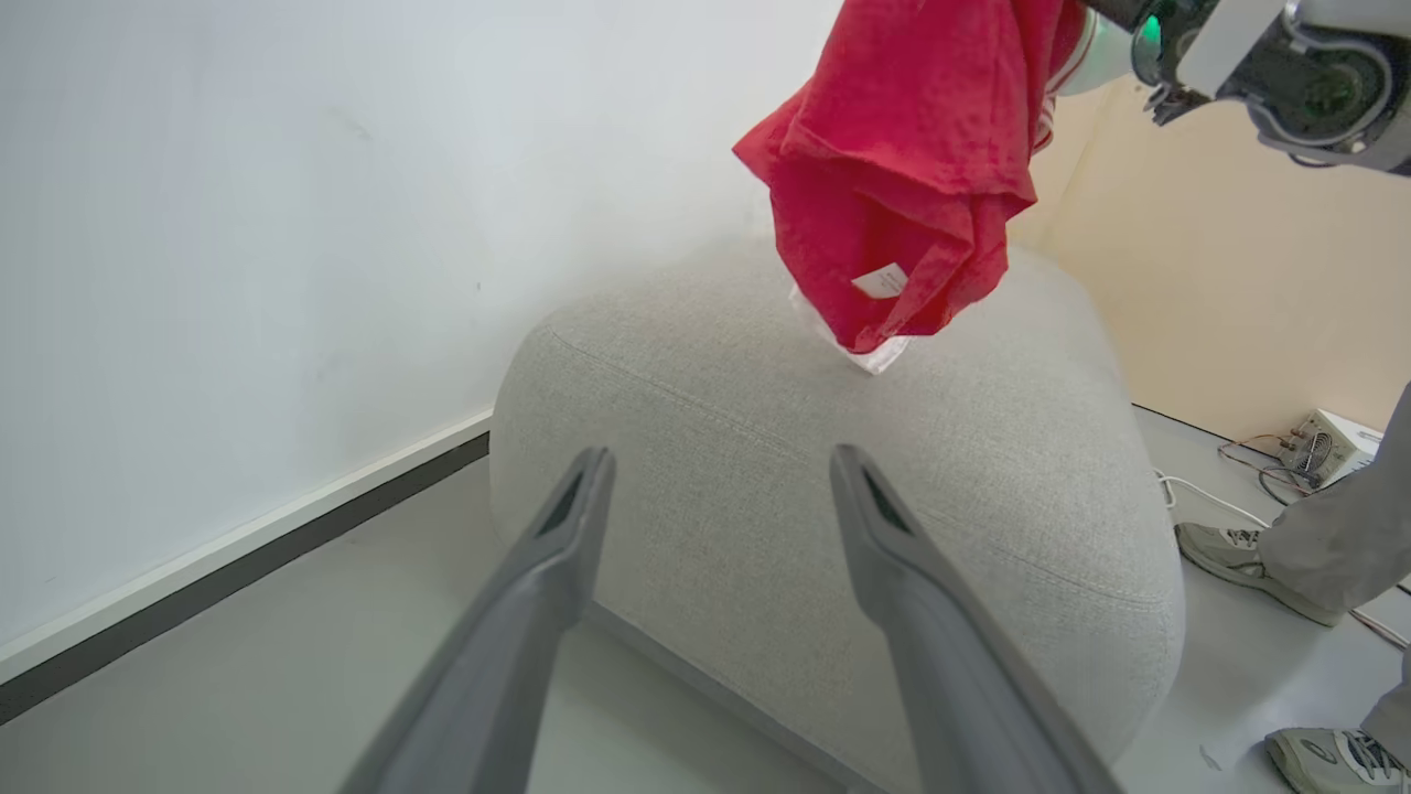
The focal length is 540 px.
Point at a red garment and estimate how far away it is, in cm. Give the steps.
Location: (904, 165)
Opposite edges: (817, 67), (1014, 216)
Size in pixels = sqrt((1014 - 817)**2 + (216 - 67)**2) = 247 px
True size ~ 12.6 cm
Depth = focal length * true size / size in pixels = 540 * 12.6 / 247 = 27.5 cm
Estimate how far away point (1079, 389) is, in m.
0.481
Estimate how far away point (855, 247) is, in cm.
31.5
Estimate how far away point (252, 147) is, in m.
0.400
